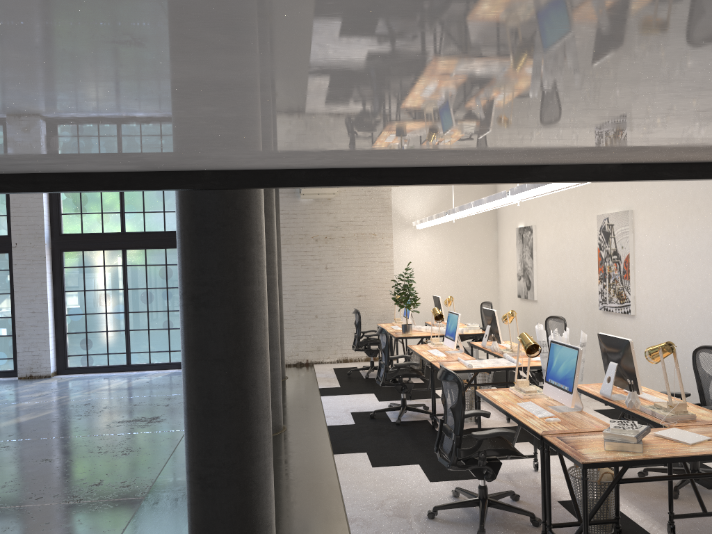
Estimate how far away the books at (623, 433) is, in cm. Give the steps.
Opposite edges: (602, 432), (649, 432)
Real span ≈ 27.5 cm
Apparent span = 649 - 602 = 47 px
Focal length ≈ 620 px
Depth = focal length × real span / apparent span = 620 × 27.5 / 47 = 362.8 cm
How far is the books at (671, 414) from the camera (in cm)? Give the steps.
Opposite edges: (639, 408), (696, 416)
Real span ≈ 39.3 cm
Apparent span = √((696 - 639)² + (416 - 408)²) = 58 px
Depth = focal length × real span / apparent span = 620 × 39.3 / 58 = 420.1 cm
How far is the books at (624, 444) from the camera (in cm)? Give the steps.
Opposite edges: (604, 440), (642, 443)
Real span ≈ 22.4 cm
Apparent span = √((642 - 604)² + (443 - 440)²) = 38 px
Depth = focal length × real span / apparent span = 620 × 22.4 / 38 = 365.5 cm
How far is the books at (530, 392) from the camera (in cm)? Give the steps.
Opposite edges: (510, 391), (542, 389)
Real span ≈ 26.0 cm
Apparent span = √((542 - 510)² + (391 - 389)²) = 32 px
Depth = focal length × real span / apparent span = 620 × 26.0 / 32 = 503.8 cm
